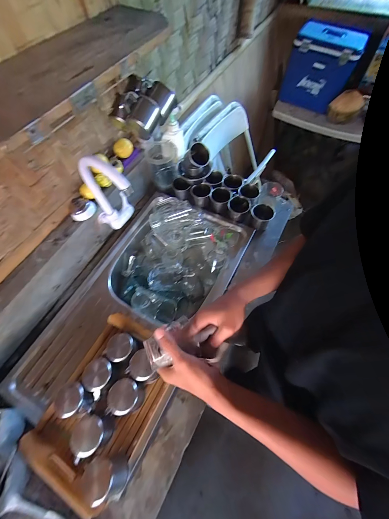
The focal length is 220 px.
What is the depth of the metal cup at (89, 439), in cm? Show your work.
Edges: (71, 452), (111, 416)
True span ~ 11.6 cm
Span in the image = sqrt((111 - 71)**2 + (452 - 416)**2) = 54 px
Depth = focal length * true span / span in the image = 220 * 11.6 / 54 = 47.3 cm
